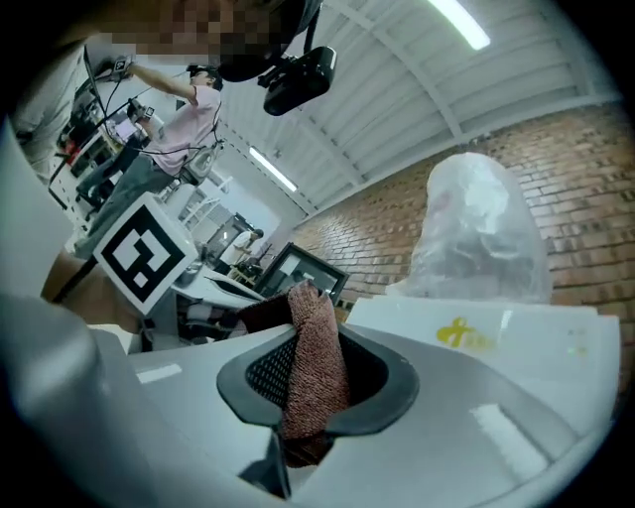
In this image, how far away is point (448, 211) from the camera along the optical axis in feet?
0.692

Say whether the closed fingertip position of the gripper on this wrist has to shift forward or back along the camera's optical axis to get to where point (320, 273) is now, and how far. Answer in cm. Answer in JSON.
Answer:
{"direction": "forward", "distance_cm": 63.8}

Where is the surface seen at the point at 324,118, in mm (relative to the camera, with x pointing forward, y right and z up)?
(1733, 66, 1890)

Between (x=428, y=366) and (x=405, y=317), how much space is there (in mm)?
54

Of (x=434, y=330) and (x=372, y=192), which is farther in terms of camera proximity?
(x=372, y=192)

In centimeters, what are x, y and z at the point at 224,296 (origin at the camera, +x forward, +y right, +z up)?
(14.9, -10.9, -5.2)

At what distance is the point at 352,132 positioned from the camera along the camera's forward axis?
1.735m

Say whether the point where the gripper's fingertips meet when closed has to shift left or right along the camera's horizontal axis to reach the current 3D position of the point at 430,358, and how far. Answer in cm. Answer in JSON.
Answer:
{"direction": "right", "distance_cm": 10.1}

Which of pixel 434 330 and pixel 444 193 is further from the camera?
pixel 444 193

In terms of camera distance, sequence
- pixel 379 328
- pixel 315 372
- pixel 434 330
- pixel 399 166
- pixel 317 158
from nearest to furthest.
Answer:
pixel 315 372 < pixel 434 330 < pixel 379 328 < pixel 399 166 < pixel 317 158

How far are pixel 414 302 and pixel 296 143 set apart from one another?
2.937 meters

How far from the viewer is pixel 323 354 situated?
0.225 feet

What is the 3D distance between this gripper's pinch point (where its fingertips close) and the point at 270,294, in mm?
660

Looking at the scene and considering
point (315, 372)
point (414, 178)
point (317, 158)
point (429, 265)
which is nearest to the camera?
point (315, 372)

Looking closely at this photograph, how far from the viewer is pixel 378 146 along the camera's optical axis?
1.716 metres

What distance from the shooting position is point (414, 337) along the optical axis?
4.58 inches

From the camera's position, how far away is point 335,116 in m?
1.641

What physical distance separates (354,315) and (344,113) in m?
2.345

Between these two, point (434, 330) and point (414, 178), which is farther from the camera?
point (414, 178)

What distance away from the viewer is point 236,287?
189 mm

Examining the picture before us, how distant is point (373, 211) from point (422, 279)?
3.504 feet

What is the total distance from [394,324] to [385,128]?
219.4 centimetres

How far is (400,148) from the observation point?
1.568 m

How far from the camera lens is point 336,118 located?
165.7cm

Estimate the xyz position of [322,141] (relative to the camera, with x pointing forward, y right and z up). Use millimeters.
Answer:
(1898, 38, 1589)

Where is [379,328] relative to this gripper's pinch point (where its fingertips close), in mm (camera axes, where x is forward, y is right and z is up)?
(42, 73, -34)

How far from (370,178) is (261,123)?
2275mm
